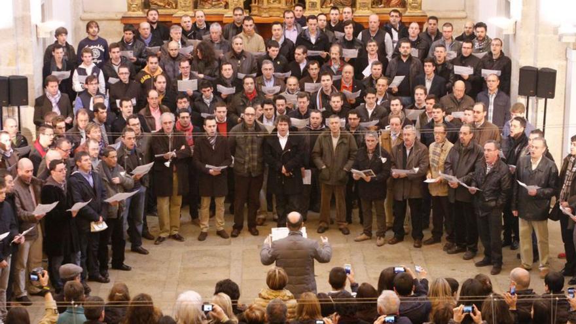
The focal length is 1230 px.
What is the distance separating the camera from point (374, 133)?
16.7 m

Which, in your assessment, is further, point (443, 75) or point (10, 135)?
point (443, 75)

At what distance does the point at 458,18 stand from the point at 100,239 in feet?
32.7

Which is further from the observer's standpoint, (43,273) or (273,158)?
(273,158)

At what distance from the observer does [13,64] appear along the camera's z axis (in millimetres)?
18906

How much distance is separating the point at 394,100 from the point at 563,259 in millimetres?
3255

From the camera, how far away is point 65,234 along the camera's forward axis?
14812mm

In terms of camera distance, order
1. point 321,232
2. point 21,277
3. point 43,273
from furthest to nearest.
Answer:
point 321,232 > point 21,277 > point 43,273

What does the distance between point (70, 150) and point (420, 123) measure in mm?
4967

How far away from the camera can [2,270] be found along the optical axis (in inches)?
554

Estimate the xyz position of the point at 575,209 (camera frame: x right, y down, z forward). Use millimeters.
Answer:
(3493, 572, 14977)

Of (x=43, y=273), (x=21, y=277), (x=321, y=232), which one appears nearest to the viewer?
(x=43, y=273)

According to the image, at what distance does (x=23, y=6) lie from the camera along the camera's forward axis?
19.0m

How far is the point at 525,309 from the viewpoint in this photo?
1170 cm

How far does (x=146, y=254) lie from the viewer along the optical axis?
16.6 m

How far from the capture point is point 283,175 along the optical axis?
17.1 meters

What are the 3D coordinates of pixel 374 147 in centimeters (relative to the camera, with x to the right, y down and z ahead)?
(116, -19, 1662)

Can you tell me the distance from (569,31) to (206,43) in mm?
5490

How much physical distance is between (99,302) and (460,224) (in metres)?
6.74

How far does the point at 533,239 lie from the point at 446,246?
3.82 ft

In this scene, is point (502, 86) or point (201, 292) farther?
point (502, 86)

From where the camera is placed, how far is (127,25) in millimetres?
20141

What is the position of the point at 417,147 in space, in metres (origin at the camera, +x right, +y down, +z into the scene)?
(1.74, -0.19, 16.55)
